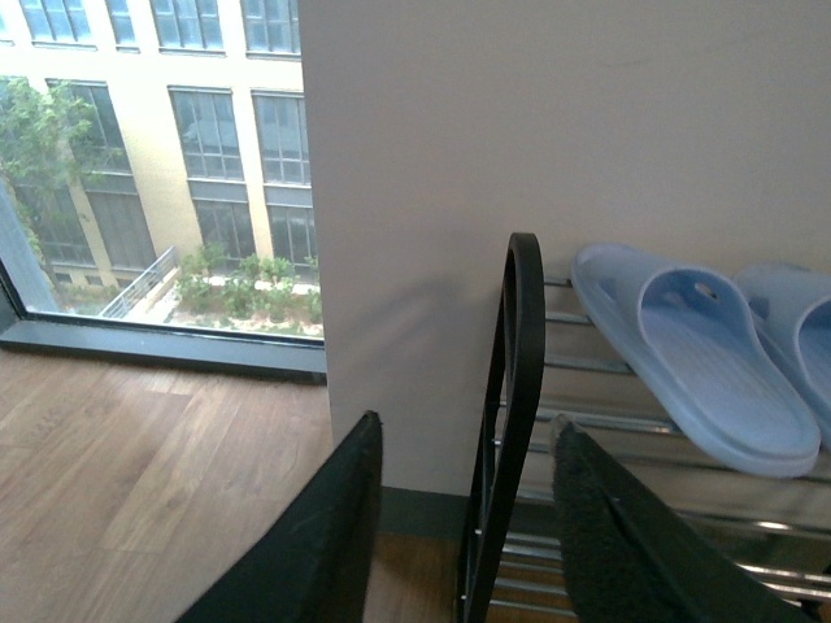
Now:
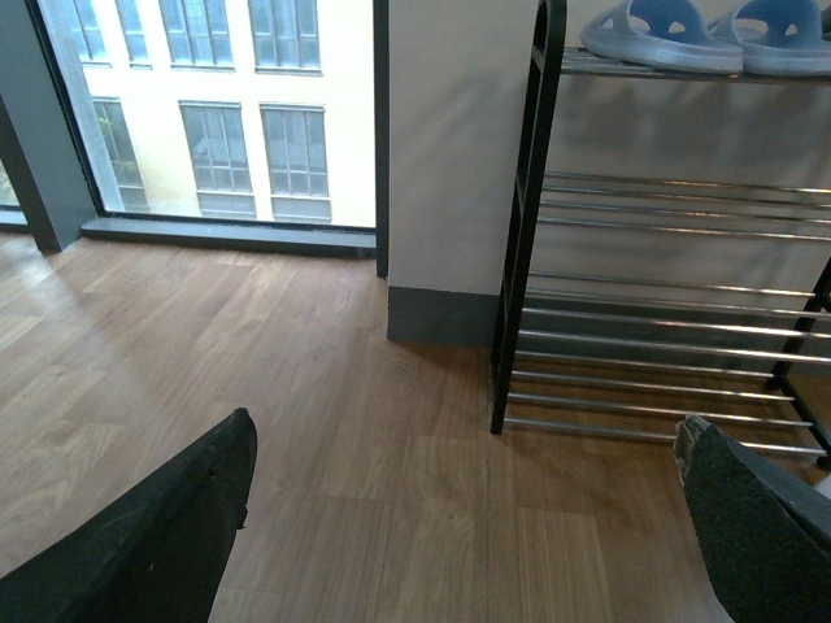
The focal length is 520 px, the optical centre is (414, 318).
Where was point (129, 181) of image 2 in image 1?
[117, 167]
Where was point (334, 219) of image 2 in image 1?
hidden
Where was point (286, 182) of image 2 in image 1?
[278, 170]
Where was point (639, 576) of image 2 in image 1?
out of view
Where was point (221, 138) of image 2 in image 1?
[211, 121]
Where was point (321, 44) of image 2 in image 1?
hidden
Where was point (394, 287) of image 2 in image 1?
hidden
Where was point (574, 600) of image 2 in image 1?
out of view
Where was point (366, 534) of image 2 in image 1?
hidden
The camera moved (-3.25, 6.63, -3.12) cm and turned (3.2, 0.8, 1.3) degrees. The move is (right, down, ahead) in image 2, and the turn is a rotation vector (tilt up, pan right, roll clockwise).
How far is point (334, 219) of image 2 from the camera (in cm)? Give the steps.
Match in image 1: hidden, so can't triangulate
Depth ≈ 135.9 cm
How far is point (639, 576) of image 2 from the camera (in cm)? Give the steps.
Match in image 1: out of view, so can't triangulate
Depth ≈ 59.3 cm
